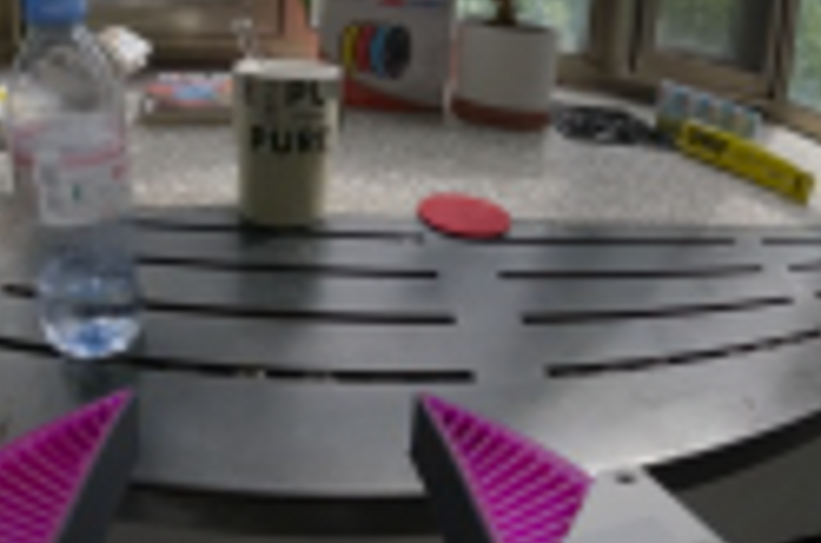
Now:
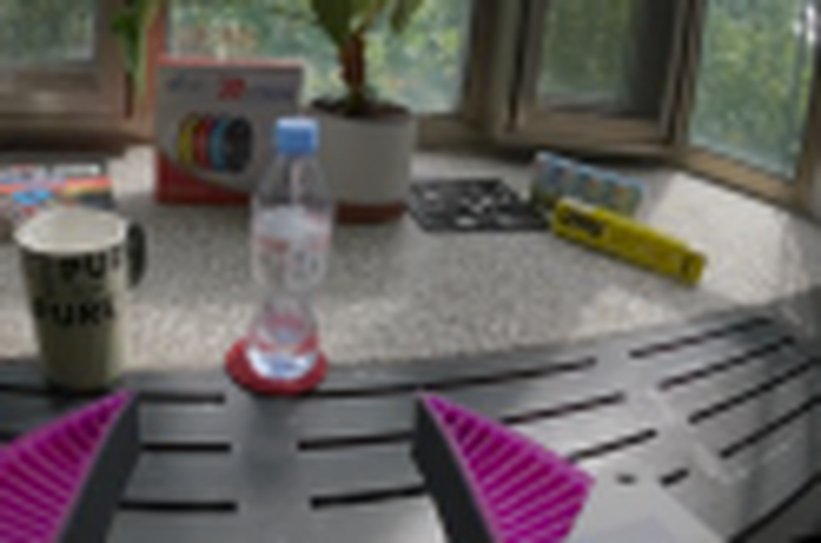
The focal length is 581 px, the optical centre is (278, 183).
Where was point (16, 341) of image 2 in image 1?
[207, 192]
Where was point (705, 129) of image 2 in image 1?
[803, 88]
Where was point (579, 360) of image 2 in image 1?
[721, 238]
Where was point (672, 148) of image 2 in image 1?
[774, 103]
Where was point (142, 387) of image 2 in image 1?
[345, 227]
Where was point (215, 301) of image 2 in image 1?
[394, 172]
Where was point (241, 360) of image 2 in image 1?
[431, 212]
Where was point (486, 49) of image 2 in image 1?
out of view
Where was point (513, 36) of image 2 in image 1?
out of view
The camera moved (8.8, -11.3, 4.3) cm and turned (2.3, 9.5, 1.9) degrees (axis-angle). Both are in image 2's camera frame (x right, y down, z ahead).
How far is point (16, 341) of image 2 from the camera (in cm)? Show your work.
Same point in image 1: (207, 192)
Lens distortion: too large to triangulate
Depth by eye ≈ 49.3 cm
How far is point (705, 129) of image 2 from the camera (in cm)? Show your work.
Same point in image 1: (803, 88)
Lens distortion: too large to triangulate
Depth by eye ≈ 126.1 cm
